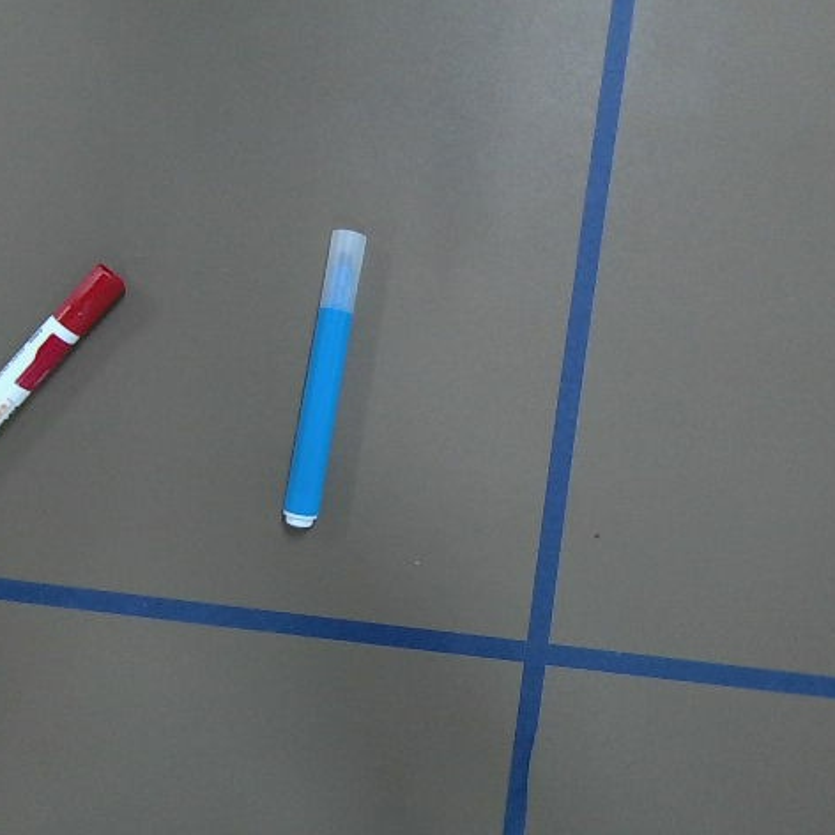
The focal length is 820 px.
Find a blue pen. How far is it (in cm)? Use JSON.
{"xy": [345, 246], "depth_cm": 36.1}
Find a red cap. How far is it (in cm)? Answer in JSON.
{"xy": [94, 296], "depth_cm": 35.9}
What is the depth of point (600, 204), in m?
0.372
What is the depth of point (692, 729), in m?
0.375
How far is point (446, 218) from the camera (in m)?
0.371
